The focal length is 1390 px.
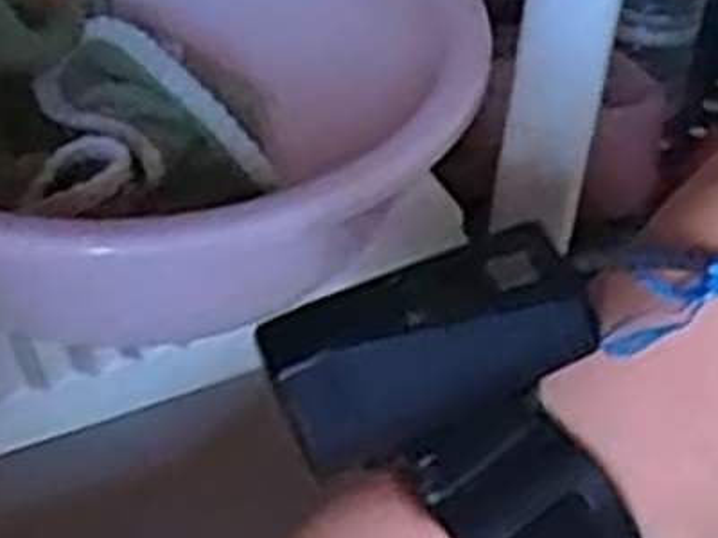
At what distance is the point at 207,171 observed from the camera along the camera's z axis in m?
0.48

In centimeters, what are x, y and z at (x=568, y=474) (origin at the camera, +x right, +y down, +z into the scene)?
(4.6, 4.5, 30.7)

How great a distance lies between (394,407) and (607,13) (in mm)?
262

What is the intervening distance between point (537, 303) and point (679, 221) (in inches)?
2.04

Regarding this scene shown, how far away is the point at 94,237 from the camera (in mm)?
360

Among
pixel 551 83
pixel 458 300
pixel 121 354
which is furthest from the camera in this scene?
pixel 551 83

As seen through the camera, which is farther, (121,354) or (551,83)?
(551,83)

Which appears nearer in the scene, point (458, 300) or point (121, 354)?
point (458, 300)

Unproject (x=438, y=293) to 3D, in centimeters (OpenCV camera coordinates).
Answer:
(1.7, 0.5, 30.0)

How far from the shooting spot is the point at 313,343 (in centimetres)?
29.2

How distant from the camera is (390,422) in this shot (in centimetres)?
29.7

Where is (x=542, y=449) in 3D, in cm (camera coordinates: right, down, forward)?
(4.1, 4.0, 31.0)

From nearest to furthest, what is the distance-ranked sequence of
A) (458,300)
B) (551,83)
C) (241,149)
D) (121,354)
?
1. (458,300)
2. (121,354)
3. (241,149)
4. (551,83)

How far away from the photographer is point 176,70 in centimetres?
48.9

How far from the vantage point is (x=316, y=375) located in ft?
0.95

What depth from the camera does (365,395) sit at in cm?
29.3

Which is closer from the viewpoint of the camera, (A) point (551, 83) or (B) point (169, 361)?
(B) point (169, 361)

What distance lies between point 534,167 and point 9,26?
21.2cm

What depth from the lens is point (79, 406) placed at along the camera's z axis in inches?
17.20

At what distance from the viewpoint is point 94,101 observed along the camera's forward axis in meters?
0.48

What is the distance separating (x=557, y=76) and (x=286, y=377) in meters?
0.27

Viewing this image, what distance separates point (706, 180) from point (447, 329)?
0.279 feet

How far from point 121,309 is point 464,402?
0.13 meters
